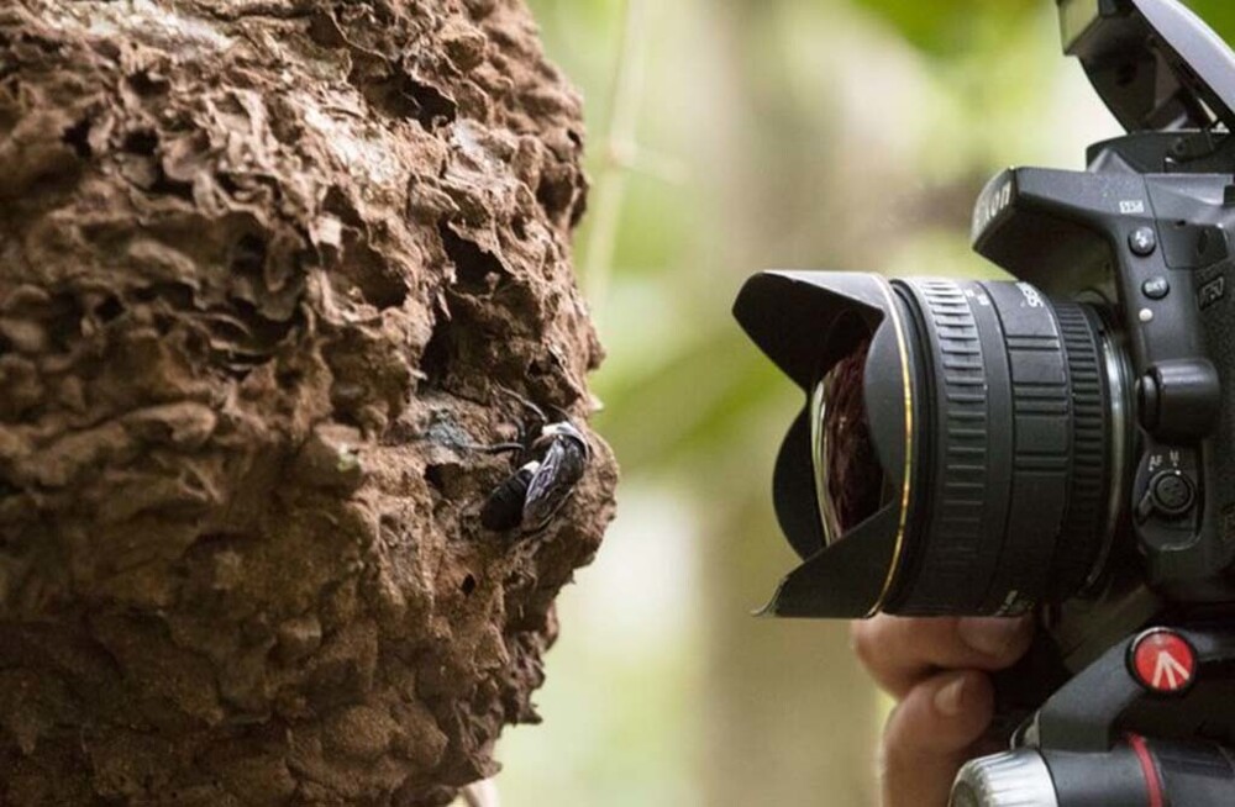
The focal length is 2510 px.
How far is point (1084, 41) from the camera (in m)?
0.650
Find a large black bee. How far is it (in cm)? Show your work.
Position in the image: (537, 476)
Edges: (503, 531), (572, 423)
Size in pixels = √((572 − 503)² + (531 − 423)²) = 128 px
True size ≈ 2.8 cm
Distance = focal length × true size ÷ size in pixels = 2510 × 2.8 ÷ 128 = 54.9 cm
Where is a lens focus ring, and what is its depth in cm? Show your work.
Position in the image: (955, 459)
Edges: (955, 284), (955, 610)
Size in pixels = 610 − 284 = 326 px
True size ≈ 7.6 cm
Distance = focal length × true size ÷ size in pixels = 2510 × 7.6 ÷ 326 = 58.5 cm
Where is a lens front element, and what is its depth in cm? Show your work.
Position in the image: (845, 448)
Edges: (845, 357), (845, 532)
Size in pixels = 532 − 357 = 175 px
True size ≈ 4.2 cm
Distance = focal length × true size ÷ size in pixels = 2510 × 4.2 ÷ 175 = 60.2 cm
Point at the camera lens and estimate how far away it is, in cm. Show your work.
Position in the image: (944, 443)
Edges: (736, 310), (1110, 536)
Size in pixels = √((1110 − 736)² + (536 − 310)²) = 437 px
True size ≈ 10.3 cm
Distance = focal length × true size ÷ size in pixels = 2510 × 10.3 ÷ 437 = 59.2 cm
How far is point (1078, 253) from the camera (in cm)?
62.5
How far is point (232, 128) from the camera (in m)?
0.517
